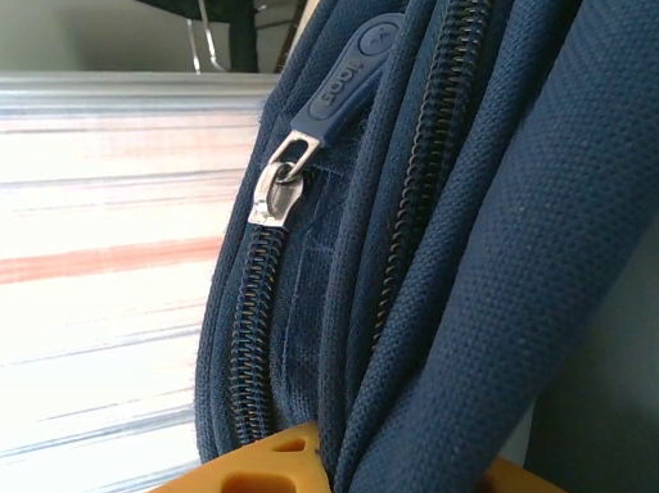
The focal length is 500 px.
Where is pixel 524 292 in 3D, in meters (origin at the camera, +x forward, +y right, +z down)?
(0.049, 0.019, 0.005)

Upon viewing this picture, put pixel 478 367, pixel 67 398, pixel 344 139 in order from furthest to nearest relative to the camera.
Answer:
pixel 67 398
pixel 344 139
pixel 478 367

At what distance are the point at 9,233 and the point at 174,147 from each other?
0.806ft

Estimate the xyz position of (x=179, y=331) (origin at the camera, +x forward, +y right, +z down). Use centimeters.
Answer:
(70.3, -20.7, 11.9)

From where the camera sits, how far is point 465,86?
6.8 cm

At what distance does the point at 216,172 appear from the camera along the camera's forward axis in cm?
78.0

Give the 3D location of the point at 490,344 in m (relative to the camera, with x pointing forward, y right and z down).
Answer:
(0.050, 0.016, 0.010)

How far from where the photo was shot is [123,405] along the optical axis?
660 millimetres

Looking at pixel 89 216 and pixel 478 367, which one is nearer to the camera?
pixel 478 367

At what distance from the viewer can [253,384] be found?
0.09m

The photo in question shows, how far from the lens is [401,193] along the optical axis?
0.07 m

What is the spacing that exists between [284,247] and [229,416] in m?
0.03

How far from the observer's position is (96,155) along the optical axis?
2.415 ft

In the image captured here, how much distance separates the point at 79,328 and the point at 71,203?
6.77 inches

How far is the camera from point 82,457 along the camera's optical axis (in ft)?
2.07

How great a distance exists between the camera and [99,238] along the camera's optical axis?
70.7 cm

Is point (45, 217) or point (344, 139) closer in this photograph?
point (344, 139)

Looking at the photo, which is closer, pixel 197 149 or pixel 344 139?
pixel 344 139

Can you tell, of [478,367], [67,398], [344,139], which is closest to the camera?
[478,367]

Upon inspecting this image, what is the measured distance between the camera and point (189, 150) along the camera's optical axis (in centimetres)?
77.7

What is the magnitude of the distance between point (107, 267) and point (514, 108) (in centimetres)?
71.9

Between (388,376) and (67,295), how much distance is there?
71.0 cm

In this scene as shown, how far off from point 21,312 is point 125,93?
0.34m
